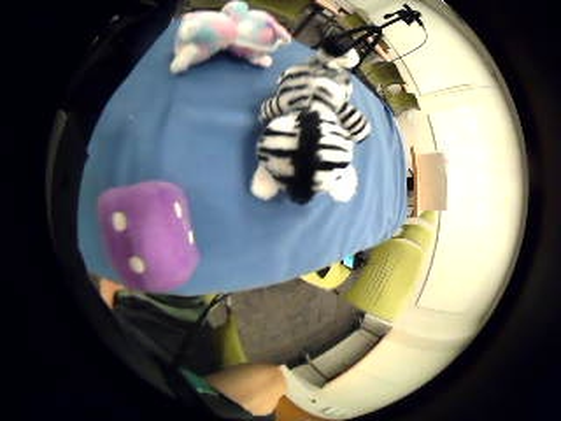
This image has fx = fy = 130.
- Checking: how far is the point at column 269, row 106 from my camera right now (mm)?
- 129 mm
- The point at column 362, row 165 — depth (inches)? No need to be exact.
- 10 in
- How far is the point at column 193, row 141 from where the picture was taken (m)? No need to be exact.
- 0.12 m
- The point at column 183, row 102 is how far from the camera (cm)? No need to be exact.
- 11 cm
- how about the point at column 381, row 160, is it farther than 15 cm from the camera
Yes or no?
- Yes
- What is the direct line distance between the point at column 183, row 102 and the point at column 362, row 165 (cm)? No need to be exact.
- 33 cm
